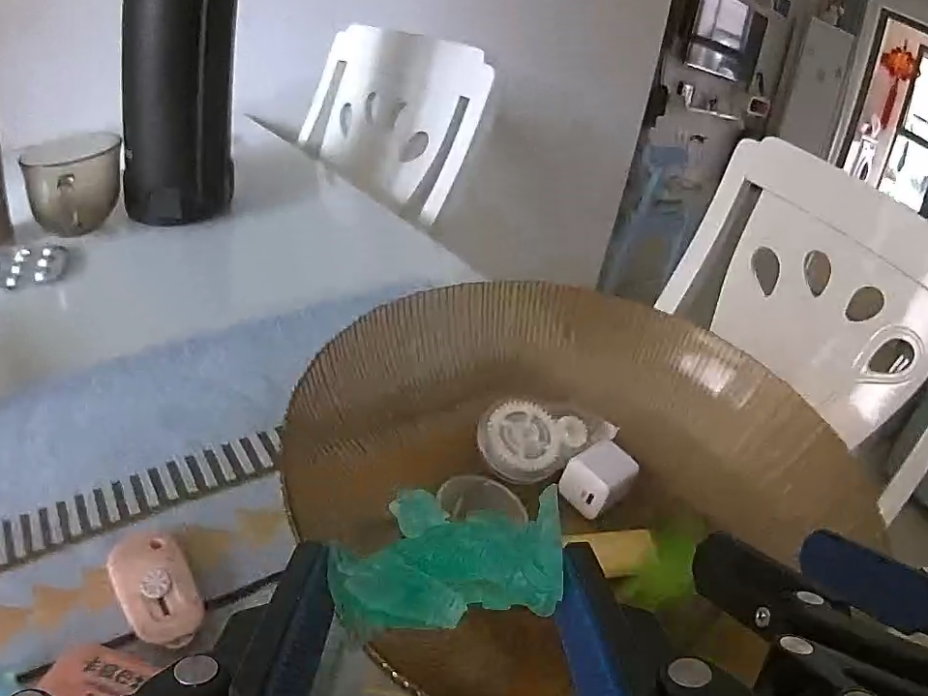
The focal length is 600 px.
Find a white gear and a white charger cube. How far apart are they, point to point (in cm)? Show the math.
White gear: at (519, 437), depth ≈ 30.6 cm
White charger cube: at (598, 480), depth ≈ 27.9 cm
Gap in the image plane ≈ 4.1 cm
Depth gap = 30.6 − 27.9 = 2.7 cm
Total distance = √(gap in the image plane² + depth gap²) = √(4.1² + 2.7²) = 4.9 cm
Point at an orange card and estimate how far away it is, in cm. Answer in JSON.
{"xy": [98, 674], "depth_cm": 16.9}
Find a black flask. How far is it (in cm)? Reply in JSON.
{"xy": [185, 30], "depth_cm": 37.7}
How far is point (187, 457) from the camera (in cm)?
28.6
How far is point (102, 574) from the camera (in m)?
0.224
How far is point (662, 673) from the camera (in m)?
0.075
